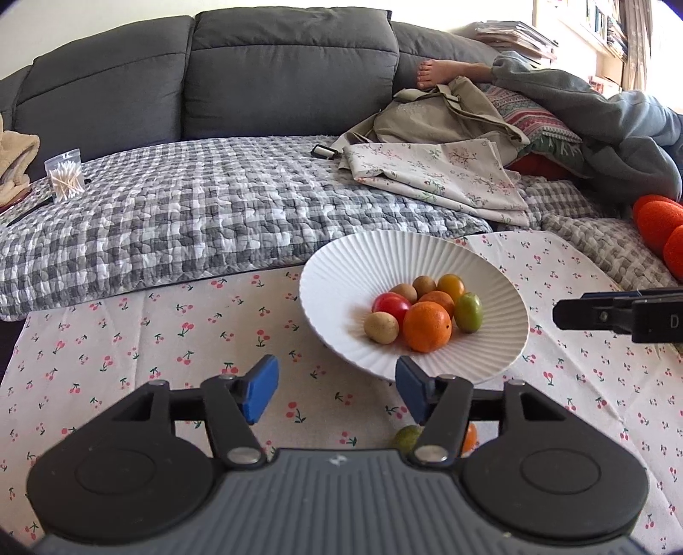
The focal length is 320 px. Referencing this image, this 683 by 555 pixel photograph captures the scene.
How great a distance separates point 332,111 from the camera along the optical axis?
0.725 metres

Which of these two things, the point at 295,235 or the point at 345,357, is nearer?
the point at 345,357

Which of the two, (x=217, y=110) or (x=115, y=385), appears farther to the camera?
(x=217, y=110)

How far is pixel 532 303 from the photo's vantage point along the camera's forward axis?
33.4 cm

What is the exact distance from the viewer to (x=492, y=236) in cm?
41.0

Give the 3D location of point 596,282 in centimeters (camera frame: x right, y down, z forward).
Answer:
(37.8, -0.6, 34.8)

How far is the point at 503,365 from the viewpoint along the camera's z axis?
0.695 ft

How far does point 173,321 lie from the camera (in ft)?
0.922

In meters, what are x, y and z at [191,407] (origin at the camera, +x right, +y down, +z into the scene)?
(-0.045, 0.037, 0.086)

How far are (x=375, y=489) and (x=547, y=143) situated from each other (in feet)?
2.531

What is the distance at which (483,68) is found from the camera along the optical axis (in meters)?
0.621

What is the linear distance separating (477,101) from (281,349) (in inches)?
28.11

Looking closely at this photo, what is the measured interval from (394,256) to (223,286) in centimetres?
18.9

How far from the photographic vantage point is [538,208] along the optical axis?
49.1 centimetres

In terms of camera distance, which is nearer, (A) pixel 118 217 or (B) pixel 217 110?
(A) pixel 118 217

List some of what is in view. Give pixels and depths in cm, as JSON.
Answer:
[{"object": "desk", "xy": [179, 342], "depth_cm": 26.2}, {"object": "tan oval fruit", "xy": [381, 328], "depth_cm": 24.6}, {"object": "red tomato-like fruit", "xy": [391, 304], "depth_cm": 26.9}, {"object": "green oval fruit", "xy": [468, 312], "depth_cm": 26.0}, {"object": "ribbed white ceramic bowl", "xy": [342, 273], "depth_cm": 31.3}]

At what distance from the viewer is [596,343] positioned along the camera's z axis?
276 millimetres

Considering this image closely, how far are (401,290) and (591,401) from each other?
22.9cm
